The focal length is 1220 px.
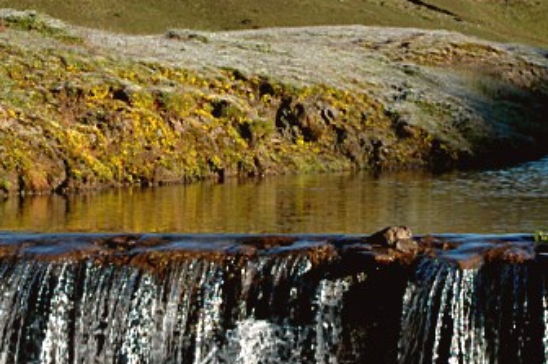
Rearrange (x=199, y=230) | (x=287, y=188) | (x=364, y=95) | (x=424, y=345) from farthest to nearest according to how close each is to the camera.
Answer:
(x=364, y=95) > (x=287, y=188) > (x=199, y=230) > (x=424, y=345)

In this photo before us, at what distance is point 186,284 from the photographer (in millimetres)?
16759

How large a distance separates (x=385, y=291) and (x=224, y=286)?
222 centimetres

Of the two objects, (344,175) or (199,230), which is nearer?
(199,230)

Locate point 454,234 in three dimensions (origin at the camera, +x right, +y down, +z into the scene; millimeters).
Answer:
(2953, 856, 19891)

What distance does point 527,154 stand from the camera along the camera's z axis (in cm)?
4224

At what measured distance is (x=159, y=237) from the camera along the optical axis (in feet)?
60.7

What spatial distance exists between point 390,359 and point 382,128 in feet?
78.7

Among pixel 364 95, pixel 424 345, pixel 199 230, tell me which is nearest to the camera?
pixel 424 345

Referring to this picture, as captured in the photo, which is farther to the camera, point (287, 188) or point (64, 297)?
point (287, 188)

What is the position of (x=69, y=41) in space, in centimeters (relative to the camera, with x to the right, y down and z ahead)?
(-638, -439, 3834)

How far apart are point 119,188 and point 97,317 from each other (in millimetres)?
14597

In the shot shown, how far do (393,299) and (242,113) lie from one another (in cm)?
2063

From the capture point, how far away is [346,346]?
16044 mm

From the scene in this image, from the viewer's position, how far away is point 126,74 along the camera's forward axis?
3584 centimetres

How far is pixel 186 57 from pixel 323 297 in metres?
24.2

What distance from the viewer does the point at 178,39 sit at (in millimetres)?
45827

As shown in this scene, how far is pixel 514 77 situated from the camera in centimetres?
5012

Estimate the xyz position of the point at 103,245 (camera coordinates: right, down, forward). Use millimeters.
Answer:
(-2482, 922, 18083)

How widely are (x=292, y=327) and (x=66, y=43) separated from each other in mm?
23547

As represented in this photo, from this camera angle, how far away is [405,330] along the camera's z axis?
51.9 feet

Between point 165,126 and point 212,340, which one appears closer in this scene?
point 212,340

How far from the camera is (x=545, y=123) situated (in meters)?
47.1
